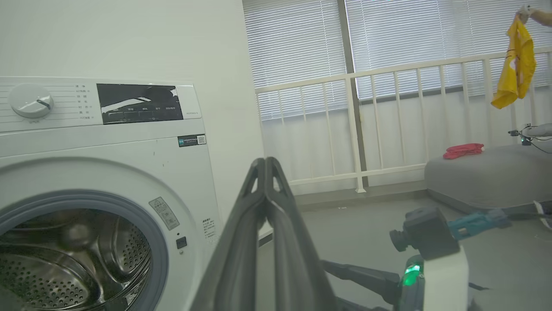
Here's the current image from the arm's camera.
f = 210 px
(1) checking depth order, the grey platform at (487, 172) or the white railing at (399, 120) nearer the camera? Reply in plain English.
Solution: Out of the grey platform at (487, 172) and the white railing at (399, 120), closest to the camera is the grey platform.
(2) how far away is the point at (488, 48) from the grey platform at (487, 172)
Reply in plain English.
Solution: The grey platform at (487, 172) and the point at (488, 48) sit about 1.20 m from each other.
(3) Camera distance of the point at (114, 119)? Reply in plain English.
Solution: The scene depth at the point at (114, 119) is 0.41 m.
